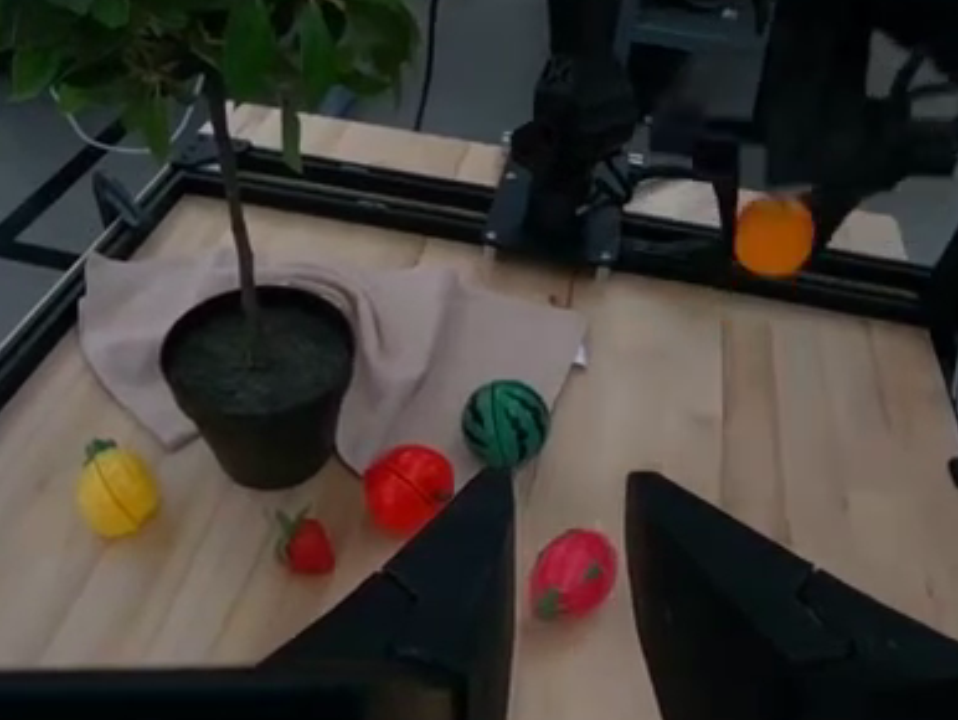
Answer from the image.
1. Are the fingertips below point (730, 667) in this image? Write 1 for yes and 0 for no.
0
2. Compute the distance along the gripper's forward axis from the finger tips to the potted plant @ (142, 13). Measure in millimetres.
213 millimetres
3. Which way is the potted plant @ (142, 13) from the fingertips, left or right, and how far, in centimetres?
Left 13.7 centimetres
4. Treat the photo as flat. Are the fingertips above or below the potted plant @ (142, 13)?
Below
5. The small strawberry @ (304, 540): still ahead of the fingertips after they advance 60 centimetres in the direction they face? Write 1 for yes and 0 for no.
0
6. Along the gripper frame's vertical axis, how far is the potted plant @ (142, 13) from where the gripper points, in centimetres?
Up 8.0 centimetres
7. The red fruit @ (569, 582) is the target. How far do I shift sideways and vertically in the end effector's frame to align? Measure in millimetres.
Right 30 millimetres and down 221 millimetres
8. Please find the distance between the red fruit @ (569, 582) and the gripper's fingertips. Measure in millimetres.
383 millimetres
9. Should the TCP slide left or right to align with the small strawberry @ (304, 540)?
Left
